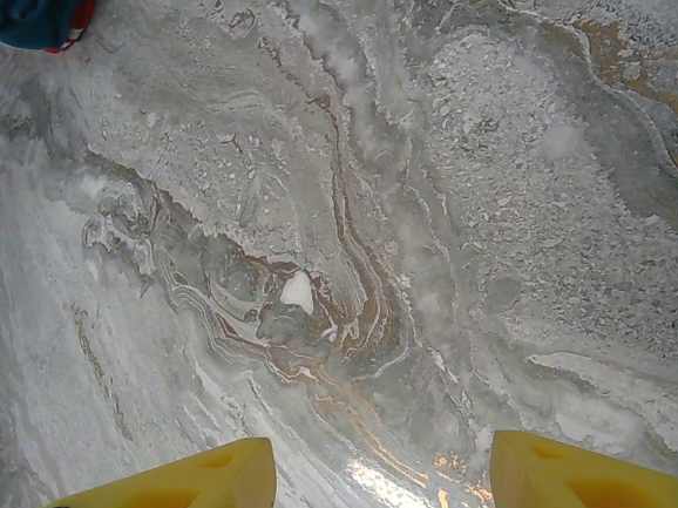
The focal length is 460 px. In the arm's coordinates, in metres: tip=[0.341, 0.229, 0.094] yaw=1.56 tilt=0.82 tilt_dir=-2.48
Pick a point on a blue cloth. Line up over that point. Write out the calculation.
Blue cloth: at (32, 24)
Going straight down, the gripper lands at: (505, 414)
Gap right in the image ≈ -0.341 m
Gap up in the image ≈ 0.279 m
Image right, in the arm's axes = (cos(yaw), sin(yaw)) = (cos(1.56), sin(1.56)) = (0.011, 1.000)
Image up, in the arm's axes = (-sin(yaw), cos(yaw)) = (-1.000, 0.011)
Move = gap right × image right + gap up × image up = -0.341 × (0.011, 1.000) + 0.279 × (-1.000, 0.011) = (-0.283, -0.338) m
Target = tip + move = (0.341, 0.229) + (-0.283, -0.338) = (0.058, -0.109) m
Length of the move = √((-0.283)² + (-0.338)²) = 0.441 m
Lined up before the move (within 0.02 m)? 0.441 ≥ 0.02, so no
